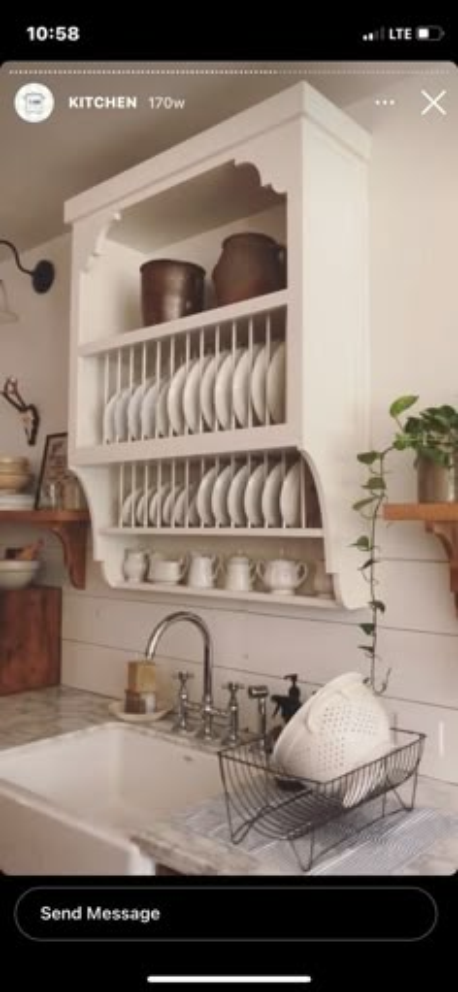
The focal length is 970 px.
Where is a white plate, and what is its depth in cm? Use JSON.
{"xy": [276, 385], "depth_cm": 255.1}
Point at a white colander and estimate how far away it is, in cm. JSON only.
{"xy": [334, 730], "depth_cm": 213.5}
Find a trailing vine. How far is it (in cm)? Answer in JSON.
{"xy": [369, 536], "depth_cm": 258.4}
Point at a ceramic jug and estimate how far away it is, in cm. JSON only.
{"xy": [249, 268], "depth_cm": 264.6}
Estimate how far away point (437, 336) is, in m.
2.513
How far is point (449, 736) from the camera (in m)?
2.443
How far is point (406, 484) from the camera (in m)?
2.558
